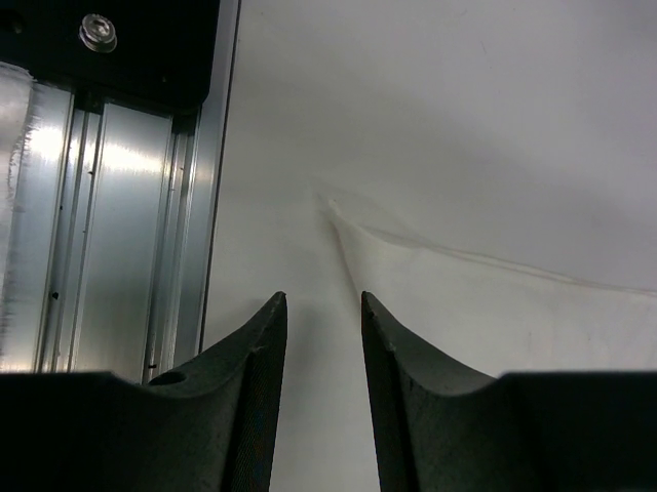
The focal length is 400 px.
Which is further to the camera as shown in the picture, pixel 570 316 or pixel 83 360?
pixel 570 316

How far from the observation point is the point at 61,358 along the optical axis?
0.125 metres

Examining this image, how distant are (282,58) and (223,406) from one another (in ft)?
0.500

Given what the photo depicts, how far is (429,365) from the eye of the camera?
0.273ft

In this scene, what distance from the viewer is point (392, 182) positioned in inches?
8.08

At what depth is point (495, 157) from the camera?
0.832 ft

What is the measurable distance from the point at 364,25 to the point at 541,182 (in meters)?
0.173

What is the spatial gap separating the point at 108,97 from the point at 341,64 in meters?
0.104

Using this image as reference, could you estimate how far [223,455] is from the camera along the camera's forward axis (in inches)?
2.39

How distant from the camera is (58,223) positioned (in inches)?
4.89

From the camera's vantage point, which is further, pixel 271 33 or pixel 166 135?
pixel 271 33

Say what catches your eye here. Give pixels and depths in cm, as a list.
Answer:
- ribbed aluminium rail (113, 226): 13.3 cm

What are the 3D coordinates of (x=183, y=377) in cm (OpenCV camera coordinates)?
(-2.7, 2.5, 7.6)

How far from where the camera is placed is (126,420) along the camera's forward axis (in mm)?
39

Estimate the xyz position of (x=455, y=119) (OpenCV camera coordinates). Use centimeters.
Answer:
(7.5, -7.4, 23.2)

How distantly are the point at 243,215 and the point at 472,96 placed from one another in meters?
0.165

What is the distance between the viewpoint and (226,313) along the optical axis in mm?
157

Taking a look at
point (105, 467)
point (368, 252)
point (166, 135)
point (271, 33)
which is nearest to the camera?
point (105, 467)
